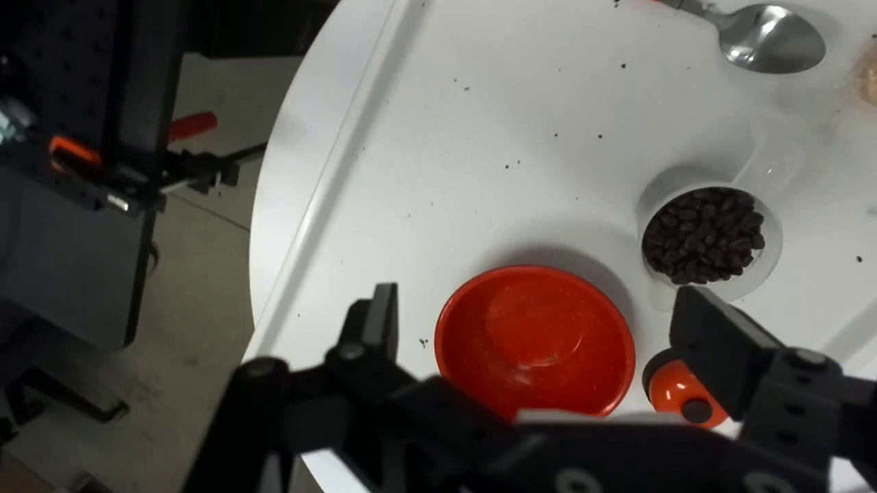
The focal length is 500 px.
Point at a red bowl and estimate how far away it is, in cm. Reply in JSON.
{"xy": [534, 331], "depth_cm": 47.1}
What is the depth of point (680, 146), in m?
0.389
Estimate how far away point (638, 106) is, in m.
0.385
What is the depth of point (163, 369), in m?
1.633
